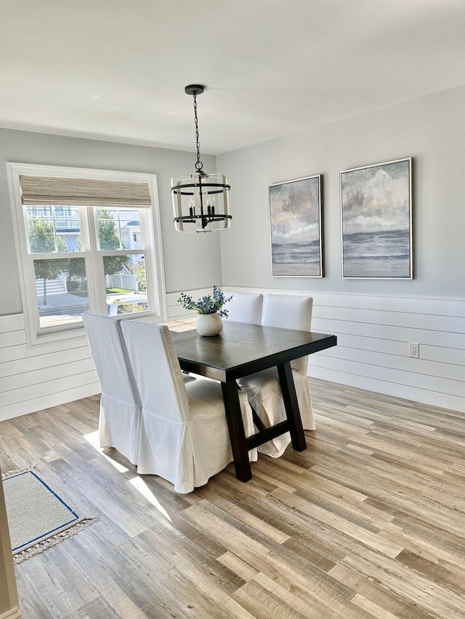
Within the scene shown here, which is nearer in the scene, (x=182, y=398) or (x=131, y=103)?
(x=182, y=398)

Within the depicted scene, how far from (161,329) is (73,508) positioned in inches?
43.5

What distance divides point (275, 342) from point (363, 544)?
1.25 m

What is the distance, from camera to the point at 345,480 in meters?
2.58

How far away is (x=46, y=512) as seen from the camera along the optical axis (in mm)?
2418

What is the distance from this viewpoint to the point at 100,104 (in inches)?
126

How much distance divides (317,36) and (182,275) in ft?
10.1

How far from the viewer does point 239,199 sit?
502 centimetres

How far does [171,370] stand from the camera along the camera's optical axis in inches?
95.0

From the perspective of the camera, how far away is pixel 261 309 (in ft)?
12.1

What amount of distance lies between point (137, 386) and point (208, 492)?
0.75 metres

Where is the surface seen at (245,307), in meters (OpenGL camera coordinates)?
(0.11, 0.02, -3.78)

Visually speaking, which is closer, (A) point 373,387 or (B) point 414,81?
(B) point 414,81

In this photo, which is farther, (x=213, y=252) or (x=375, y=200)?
(x=213, y=252)

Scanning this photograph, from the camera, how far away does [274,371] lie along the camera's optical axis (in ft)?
10.4

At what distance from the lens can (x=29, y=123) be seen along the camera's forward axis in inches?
142

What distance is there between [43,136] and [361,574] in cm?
394

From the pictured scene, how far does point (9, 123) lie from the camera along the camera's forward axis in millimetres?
3551

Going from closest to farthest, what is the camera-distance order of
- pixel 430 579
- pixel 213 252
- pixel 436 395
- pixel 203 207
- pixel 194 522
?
pixel 430 579
pixel 194 522
pixel 203 207
pixel 436 395
pixel 213 252

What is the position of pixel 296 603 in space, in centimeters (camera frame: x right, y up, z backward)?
(24, -113, -172)

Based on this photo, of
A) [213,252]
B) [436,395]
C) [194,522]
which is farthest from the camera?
[213,252]

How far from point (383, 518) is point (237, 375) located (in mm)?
1013

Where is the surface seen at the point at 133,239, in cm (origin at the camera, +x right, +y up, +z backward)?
(-102, 73, -462)
